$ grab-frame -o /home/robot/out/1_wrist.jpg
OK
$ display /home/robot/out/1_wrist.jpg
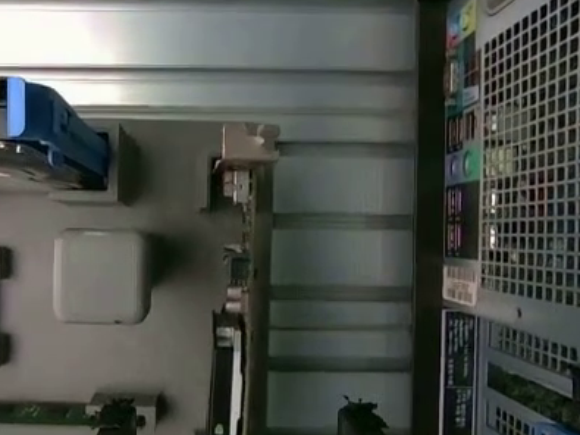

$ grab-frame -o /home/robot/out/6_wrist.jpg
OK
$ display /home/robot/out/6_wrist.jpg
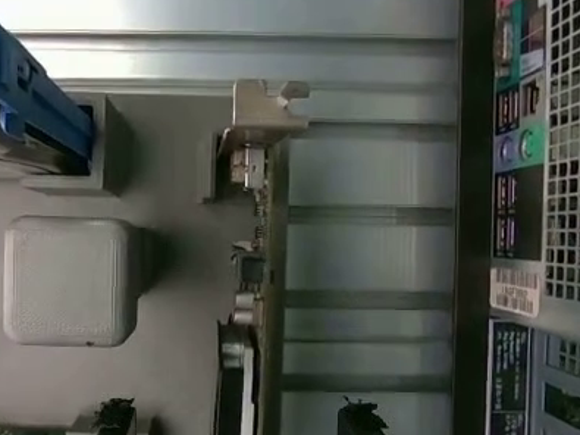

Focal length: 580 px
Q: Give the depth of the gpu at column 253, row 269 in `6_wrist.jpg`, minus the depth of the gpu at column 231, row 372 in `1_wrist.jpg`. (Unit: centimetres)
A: -4.5
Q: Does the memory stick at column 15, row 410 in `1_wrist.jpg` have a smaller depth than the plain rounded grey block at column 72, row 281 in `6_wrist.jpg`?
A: No
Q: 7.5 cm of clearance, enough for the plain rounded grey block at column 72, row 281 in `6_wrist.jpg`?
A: Yes
